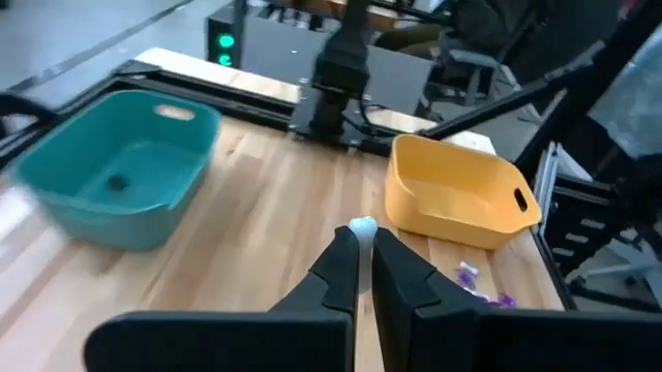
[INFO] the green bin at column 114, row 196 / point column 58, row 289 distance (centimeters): 12.2
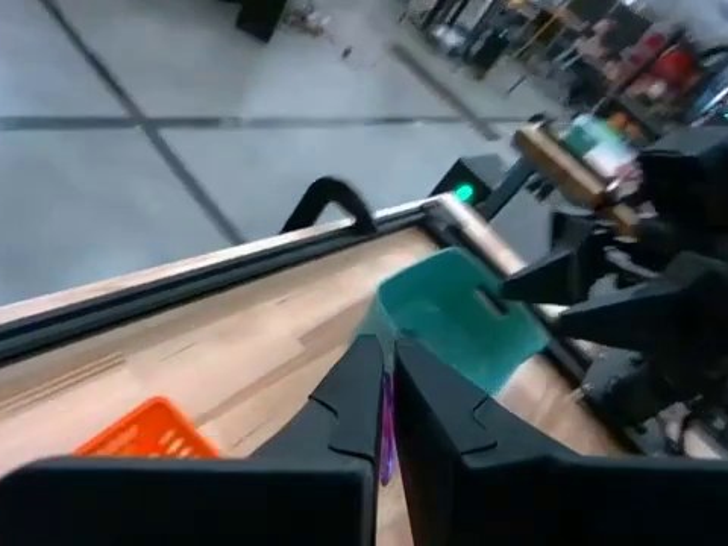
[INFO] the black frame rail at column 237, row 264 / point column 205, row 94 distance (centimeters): 231.2
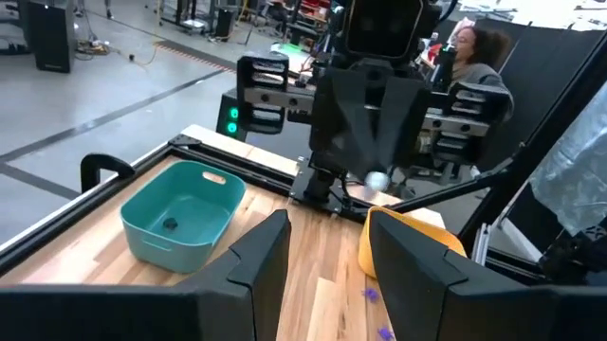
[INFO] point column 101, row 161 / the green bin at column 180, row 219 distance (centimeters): 19.7
